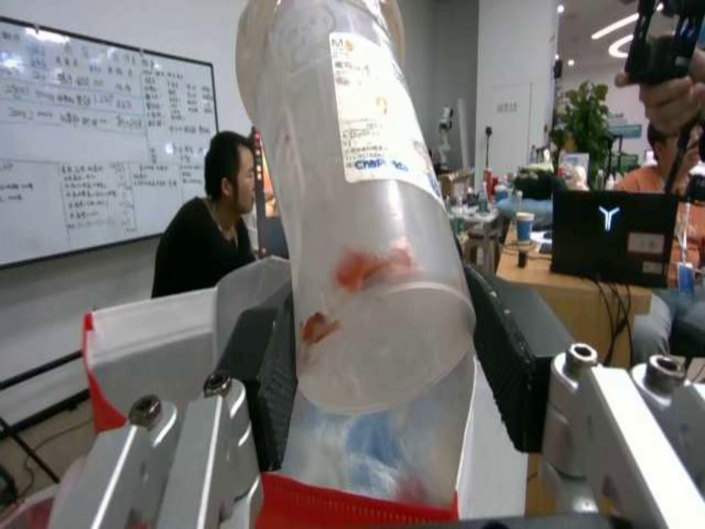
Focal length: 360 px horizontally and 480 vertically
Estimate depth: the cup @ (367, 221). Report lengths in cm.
I'd say 9.7 centimeters.

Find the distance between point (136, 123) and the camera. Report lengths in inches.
91.9 inches.

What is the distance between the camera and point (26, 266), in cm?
Its depth is about 204.7 centimeters.

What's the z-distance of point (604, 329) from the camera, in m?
I'd estimate 1.386 meters.

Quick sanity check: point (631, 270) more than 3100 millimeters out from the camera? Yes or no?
no

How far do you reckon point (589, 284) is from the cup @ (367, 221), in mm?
They're about 1658 millimeters apart.

